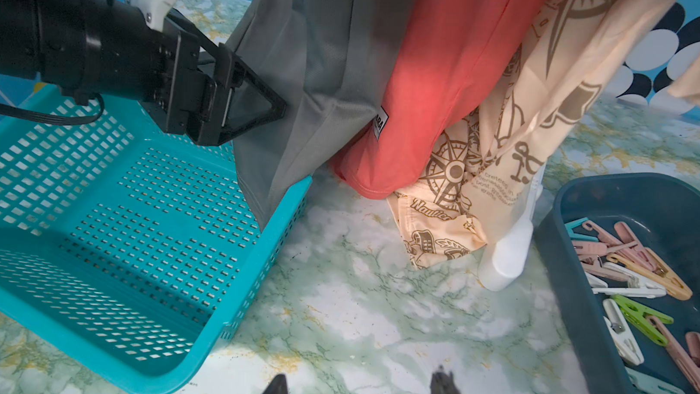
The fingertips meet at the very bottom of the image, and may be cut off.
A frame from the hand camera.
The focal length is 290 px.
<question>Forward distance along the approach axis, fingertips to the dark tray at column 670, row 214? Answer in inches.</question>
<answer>About 9.4 in, forward only.</answer>
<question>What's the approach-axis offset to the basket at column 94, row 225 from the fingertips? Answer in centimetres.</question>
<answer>26.7 cm more.</answer>
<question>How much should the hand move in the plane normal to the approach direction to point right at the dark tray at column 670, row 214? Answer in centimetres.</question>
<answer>You'd move 36.0 cm to the right and 5.0 cm down.</answer>
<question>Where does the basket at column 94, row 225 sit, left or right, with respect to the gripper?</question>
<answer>left</answer>
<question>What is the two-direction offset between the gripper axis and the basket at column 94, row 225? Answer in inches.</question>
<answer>To center the basket at column 94, row 225 on the tool axis, the gripper moves 13.2 in to the left and 3.1 in down.</answer>
